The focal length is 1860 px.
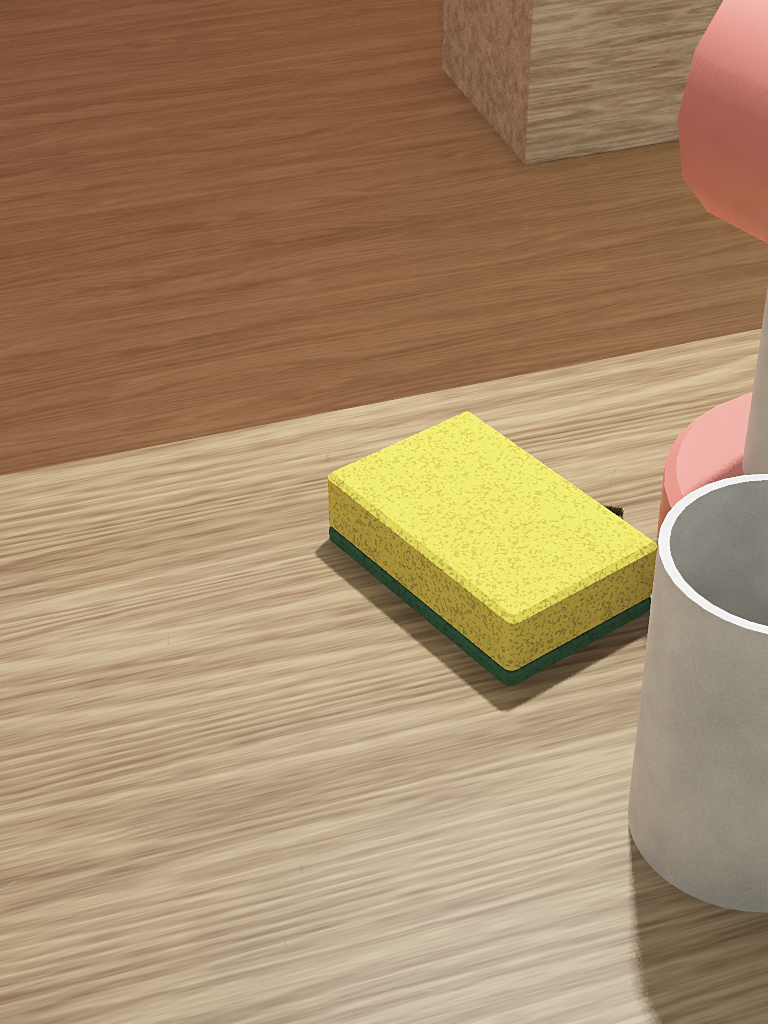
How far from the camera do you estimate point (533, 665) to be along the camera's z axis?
628 mm

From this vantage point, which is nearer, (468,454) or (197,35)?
(468,454)

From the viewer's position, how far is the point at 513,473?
2.201 feet

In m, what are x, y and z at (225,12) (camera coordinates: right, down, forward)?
(-0.261, -0.822, 3.066)

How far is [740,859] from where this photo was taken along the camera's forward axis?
0.538 metres

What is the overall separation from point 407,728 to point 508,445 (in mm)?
126

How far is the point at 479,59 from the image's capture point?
2.719 metres

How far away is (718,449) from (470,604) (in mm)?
118

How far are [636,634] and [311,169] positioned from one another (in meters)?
2.056

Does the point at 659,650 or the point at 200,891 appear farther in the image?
the point at 200,891

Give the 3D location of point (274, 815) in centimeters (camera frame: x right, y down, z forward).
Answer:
(-3.4, 9.5, 58.1)

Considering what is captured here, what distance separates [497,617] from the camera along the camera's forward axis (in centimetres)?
61.3

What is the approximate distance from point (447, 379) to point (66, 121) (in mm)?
875

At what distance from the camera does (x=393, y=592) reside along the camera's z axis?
664 mm

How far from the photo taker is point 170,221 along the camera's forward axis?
8.229 feet

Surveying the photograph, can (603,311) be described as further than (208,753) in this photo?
Yes

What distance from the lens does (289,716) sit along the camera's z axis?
616 mm

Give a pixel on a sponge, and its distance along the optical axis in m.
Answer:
(491, 546), 0.638 m
